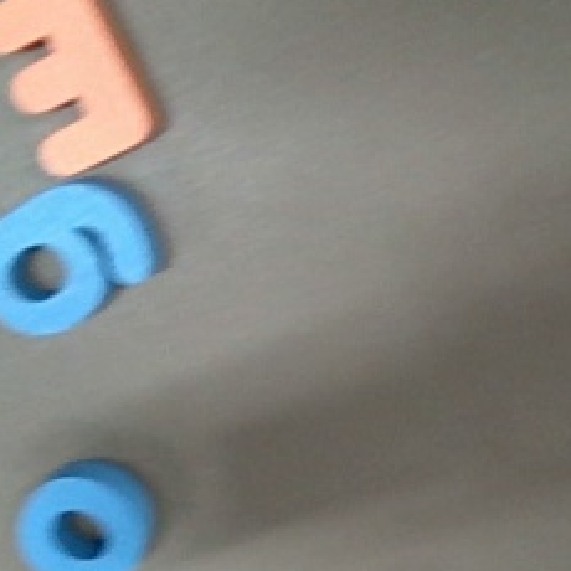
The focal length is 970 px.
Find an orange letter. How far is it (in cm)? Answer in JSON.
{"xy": [60, 13], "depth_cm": 16.6}
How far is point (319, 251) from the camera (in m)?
0.180
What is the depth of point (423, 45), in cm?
17.0
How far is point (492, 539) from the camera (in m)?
0.192
